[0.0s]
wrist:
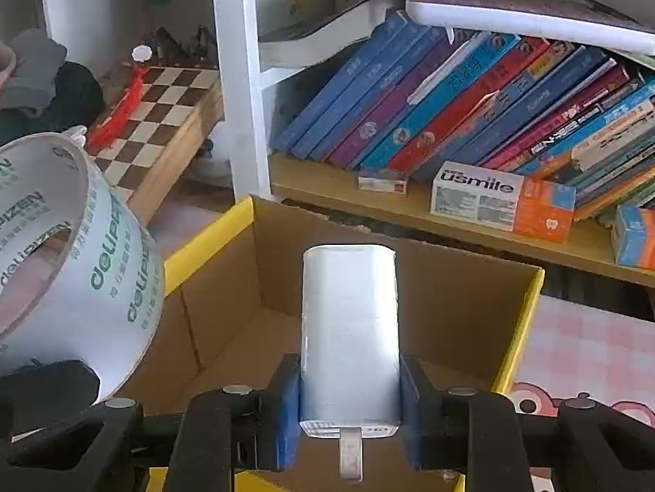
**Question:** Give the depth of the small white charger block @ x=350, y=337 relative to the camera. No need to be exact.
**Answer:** About 13 cm.

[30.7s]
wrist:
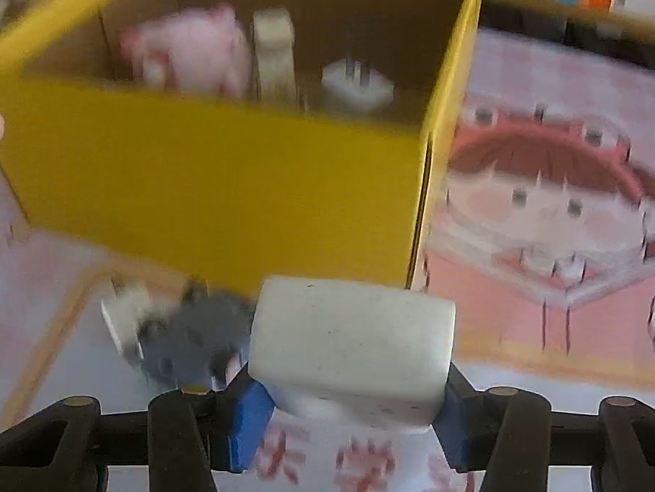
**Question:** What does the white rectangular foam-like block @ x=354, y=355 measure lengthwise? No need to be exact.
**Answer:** About 5 cm.

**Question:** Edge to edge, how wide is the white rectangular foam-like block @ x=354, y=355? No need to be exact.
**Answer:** About 3 cm.

